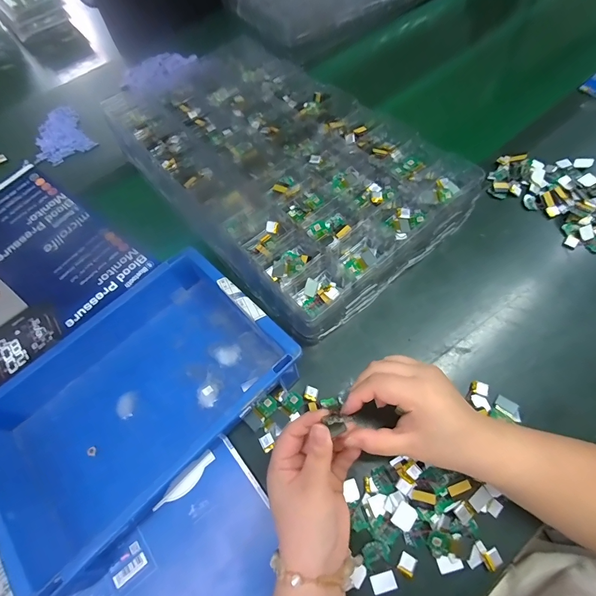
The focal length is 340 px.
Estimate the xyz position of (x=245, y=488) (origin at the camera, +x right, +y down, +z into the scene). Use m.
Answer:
(-0.054, 0.196, 0.354)

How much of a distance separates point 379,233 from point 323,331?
146mm

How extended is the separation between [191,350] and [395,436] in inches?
9.93

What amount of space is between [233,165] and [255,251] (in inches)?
6.42

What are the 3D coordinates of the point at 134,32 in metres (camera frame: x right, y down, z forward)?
(-0.428, -0.698, 0.902)

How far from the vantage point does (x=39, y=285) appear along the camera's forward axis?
1.666 ft

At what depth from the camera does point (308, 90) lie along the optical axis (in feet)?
1.93

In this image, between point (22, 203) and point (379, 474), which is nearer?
point (379, 474)

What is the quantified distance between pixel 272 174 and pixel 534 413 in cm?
44.1

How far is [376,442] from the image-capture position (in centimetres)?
28.8

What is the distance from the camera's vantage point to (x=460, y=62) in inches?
54.73

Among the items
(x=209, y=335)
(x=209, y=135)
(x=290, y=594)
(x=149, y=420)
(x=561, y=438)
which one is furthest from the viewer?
(x=209, y=135)

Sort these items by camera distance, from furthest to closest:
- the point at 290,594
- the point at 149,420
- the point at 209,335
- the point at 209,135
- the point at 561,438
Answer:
the point at 209,135
the point at 209,335
the point at 149,420
the point at 561,438
the point at 290,594

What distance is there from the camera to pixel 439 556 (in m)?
0.32

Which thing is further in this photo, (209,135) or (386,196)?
(209,135)

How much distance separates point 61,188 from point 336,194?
0.47m

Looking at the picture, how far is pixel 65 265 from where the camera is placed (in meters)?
0.52

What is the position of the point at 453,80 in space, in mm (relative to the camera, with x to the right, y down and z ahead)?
(657, -915, 1447)

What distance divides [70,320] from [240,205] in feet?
0.93

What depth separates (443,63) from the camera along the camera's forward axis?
4.657 feet

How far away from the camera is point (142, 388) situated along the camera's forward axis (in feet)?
1.31

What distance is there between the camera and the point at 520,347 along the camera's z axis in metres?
0.40

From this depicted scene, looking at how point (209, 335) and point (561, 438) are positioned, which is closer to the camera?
point (561, 438)
